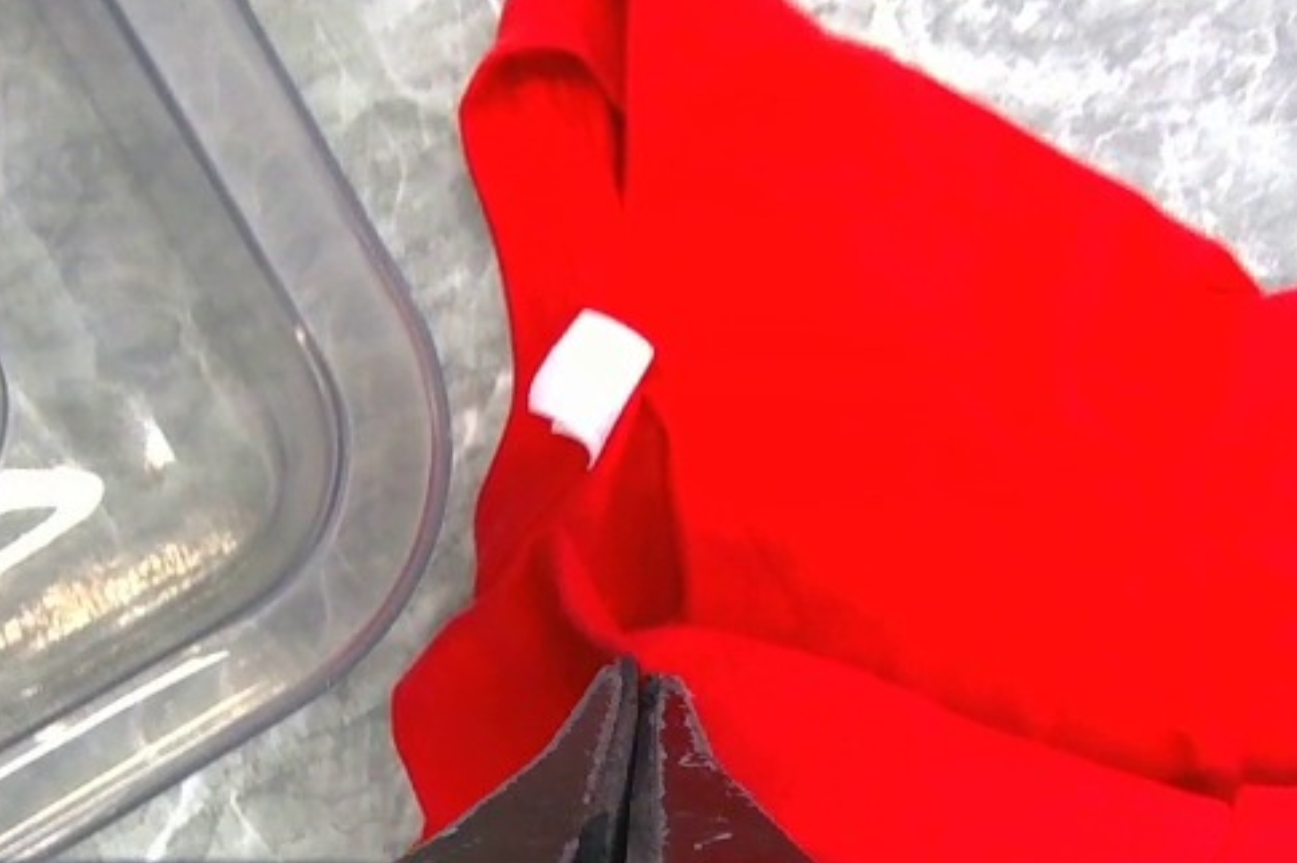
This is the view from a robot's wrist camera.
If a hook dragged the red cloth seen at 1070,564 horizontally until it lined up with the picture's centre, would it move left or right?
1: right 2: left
2
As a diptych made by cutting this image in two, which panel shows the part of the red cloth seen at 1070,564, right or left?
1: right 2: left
1
